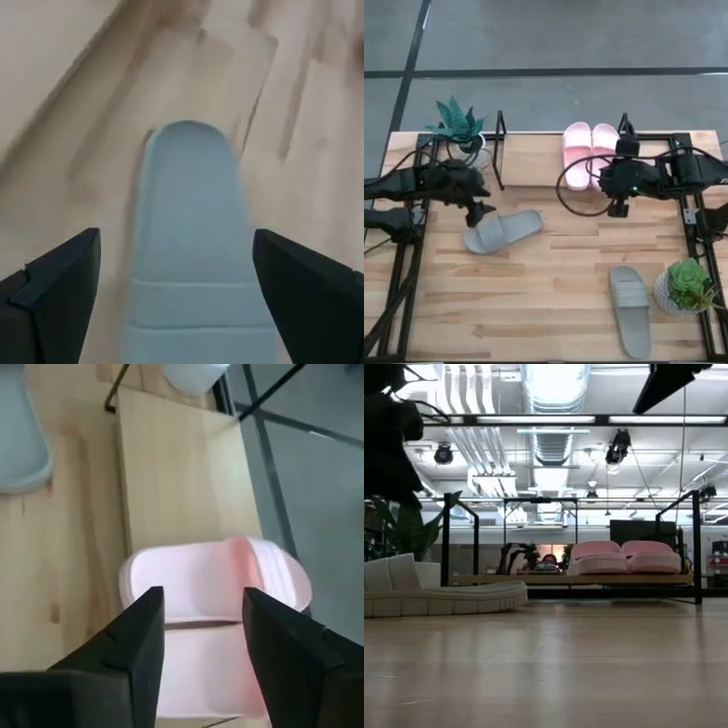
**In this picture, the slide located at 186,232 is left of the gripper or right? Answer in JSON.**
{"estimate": "right"}

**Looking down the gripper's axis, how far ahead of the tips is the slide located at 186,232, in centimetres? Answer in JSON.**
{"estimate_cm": 12.0}

